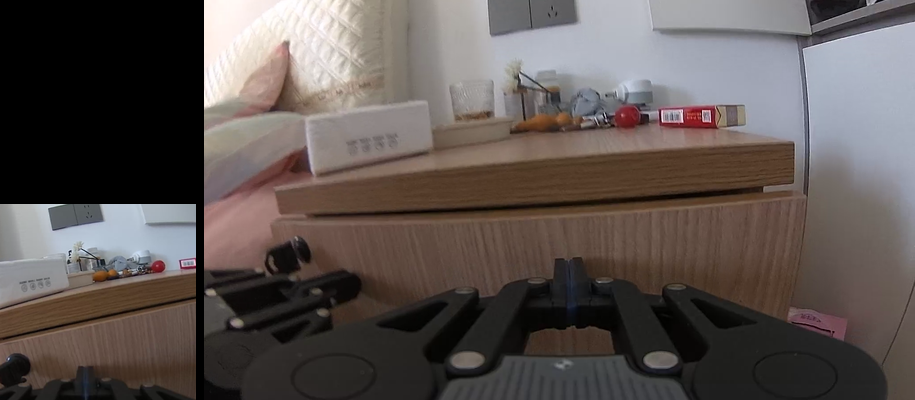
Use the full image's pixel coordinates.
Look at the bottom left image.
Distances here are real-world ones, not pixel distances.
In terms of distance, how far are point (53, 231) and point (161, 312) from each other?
54.6 cm

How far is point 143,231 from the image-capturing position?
2.100ft

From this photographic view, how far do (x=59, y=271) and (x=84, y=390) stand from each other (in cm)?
22.9

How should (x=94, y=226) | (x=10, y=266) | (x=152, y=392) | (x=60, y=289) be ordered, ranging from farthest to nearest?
1. (x=94, y=226)
2. (x=60, y=289)
3. (x=10, y=266)
4. (x=152, y=392)

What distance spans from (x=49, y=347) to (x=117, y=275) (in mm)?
377

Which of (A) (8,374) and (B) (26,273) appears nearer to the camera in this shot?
(A) (8,374)

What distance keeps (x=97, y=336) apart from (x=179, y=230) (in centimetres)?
66.0

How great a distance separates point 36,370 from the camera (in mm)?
156

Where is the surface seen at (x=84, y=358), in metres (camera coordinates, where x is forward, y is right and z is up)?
(0.161, -0.011, -0.049)

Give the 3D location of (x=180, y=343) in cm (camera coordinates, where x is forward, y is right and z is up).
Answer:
(16.6, 7.9, -3.8)

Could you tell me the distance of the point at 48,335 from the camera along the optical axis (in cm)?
15.7

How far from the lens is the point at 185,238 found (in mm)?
659

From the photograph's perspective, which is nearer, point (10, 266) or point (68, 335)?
point (68, 335)

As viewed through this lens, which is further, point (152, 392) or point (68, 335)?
point (68, 335)

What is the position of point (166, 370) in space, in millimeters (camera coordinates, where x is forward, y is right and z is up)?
(167, 67, -64)

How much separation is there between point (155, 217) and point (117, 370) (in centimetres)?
61.6

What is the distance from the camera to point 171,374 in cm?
16.7

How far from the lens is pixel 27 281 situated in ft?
0.795

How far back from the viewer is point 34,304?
16.6 centimetres

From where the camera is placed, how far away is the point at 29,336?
0.528 feet

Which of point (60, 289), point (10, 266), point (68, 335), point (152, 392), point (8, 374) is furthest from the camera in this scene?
point (60, 289)

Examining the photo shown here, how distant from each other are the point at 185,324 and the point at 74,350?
10.5 centimetres

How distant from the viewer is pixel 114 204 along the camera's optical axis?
2.030 ft
